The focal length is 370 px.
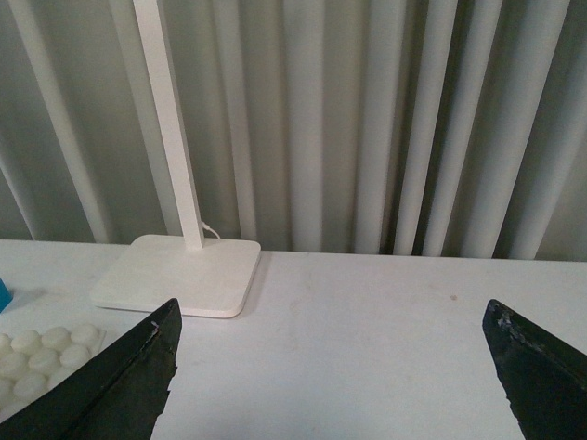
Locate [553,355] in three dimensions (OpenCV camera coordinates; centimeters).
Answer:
(5.4, 2.8, 7.5)

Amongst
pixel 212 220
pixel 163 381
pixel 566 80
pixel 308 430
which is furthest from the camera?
pixel 212 220

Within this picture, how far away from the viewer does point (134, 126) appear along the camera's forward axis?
23.06 inches

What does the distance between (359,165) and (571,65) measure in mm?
281

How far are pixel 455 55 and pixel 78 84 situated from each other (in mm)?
536

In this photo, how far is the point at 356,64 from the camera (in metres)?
0.50

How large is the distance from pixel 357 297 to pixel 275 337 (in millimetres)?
127

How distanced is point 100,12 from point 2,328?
0.44m

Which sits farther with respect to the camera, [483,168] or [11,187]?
[11,187]

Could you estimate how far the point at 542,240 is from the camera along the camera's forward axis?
22.22 inches

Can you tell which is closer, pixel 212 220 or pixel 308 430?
pixel 308 430

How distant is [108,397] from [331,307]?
0.43 m

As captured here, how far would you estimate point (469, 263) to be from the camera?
555 millimetres

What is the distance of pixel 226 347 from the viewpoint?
1.397 ft

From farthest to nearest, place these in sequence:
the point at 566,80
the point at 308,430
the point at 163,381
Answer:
1. the point at 566,80
2. the point at 308,430
3. the point at 163,381

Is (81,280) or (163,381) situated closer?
(163,381)

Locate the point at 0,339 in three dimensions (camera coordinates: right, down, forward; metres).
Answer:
(-0.326, 0.133, 0.407)

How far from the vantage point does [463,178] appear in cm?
55.8

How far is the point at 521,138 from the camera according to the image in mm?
475

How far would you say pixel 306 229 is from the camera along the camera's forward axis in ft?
2.01

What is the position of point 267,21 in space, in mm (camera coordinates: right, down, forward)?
(-34, -261, 488)

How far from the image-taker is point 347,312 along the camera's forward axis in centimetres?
47.1

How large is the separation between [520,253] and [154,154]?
0.59m
